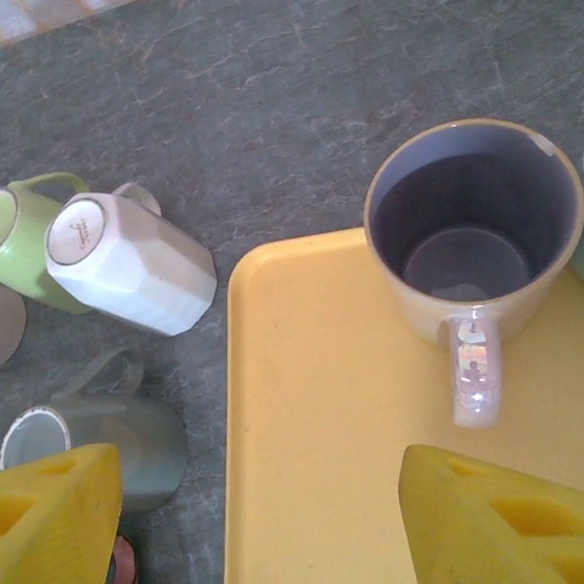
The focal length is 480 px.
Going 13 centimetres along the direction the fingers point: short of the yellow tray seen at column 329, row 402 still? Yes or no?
yes
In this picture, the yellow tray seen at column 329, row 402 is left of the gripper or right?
Right for the yellow tray seen at column 329, row 402.
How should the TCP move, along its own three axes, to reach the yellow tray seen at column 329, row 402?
You'd move 4.5 centimetres right, 13.1 centimetres down and 17.9 centimetres forward.
